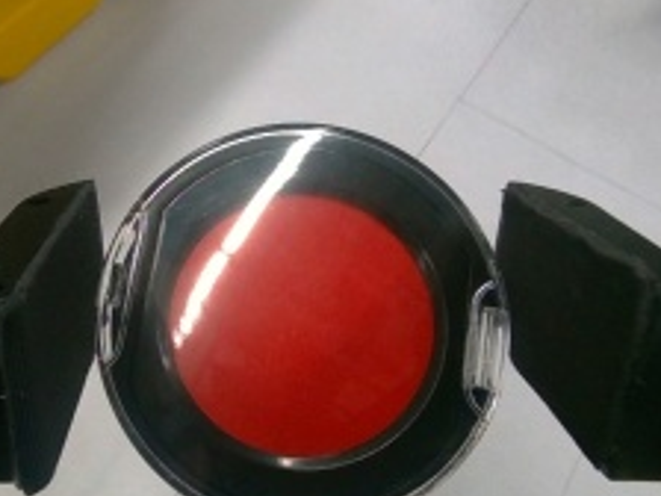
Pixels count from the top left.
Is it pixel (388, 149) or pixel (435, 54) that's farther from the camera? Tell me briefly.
Between pixel (435, 54) and pixel (388, 149), the one that lies farther from the camera is pixel (435, 54).

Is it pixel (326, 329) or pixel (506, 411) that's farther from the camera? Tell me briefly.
Between pixel (506, 411) and pixel (326, 329), the one that lies farther from the camera is pixel (506, 411).

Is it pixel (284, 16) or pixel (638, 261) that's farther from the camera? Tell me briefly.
Between pixel (638, 261) and pixel (284, 16), the one that lies farther from the camera is pixel (284, 16).

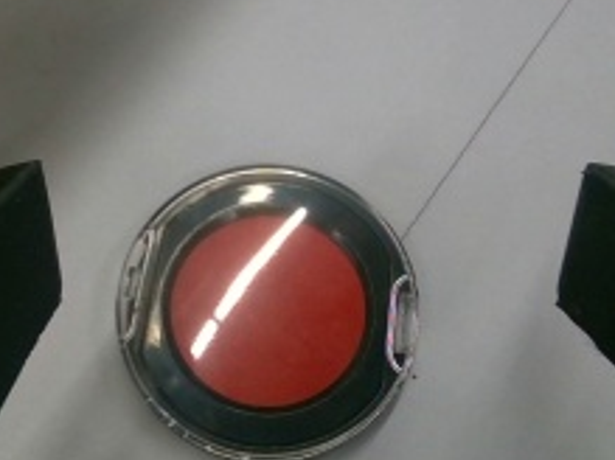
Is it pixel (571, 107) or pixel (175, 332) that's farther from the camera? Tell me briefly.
Between pixel (175, 332) and pixel (571, 107), the one that lies farther from the camera is pixel (571, 107).

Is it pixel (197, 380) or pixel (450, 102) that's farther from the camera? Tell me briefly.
Between pixel (450, 102) and pixel (197, 380), the one that lies farther from the camera is pixel (450, 102).

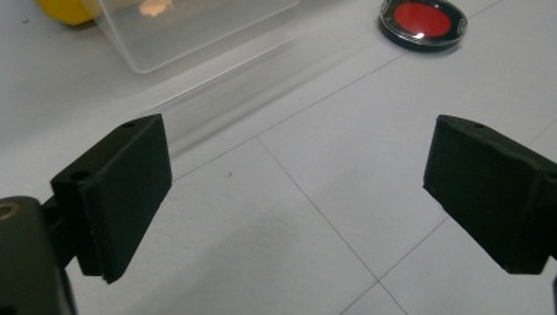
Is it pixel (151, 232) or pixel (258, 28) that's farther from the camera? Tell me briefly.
Between pixel (258, 28) and pixel (151, 232), the one that lies farther from the camera is pixel (258, 28).

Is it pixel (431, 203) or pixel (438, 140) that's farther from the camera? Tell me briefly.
Between pixel (438, 140) and pixel (431, 203), the one that lies farther from the camera is pixel (431, 203).

